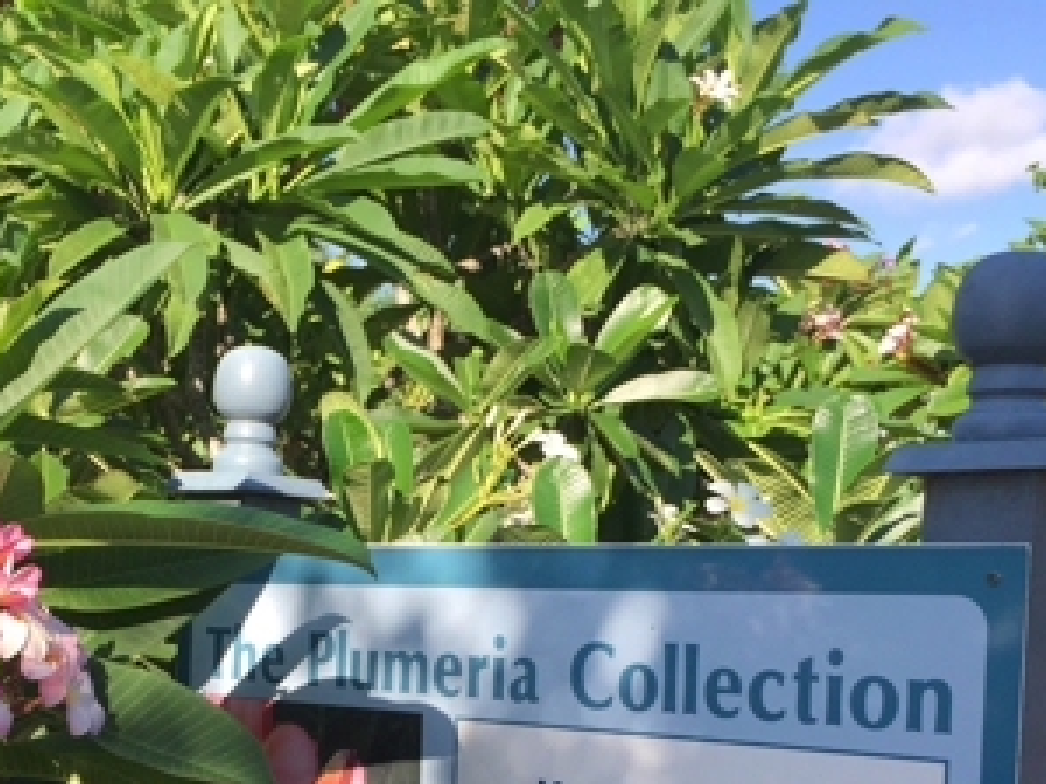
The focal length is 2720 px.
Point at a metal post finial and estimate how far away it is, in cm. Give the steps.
Position in the image: (1009, 376)
Endpoints: (998, 470), (1026, 253)
Apparent size = √((1026 - 998)² + (470 - 253)²) = 219 px
Physical size ≈ 12.4 cm
Distance = focal length · physical size / apparent size = 2720 · 12.4 / 219 = 154.0 cm
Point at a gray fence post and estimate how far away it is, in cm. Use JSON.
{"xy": [1040, 516], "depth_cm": 149.8}
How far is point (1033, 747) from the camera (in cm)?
150.2
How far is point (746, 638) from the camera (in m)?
1.614
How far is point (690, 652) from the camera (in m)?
1.641
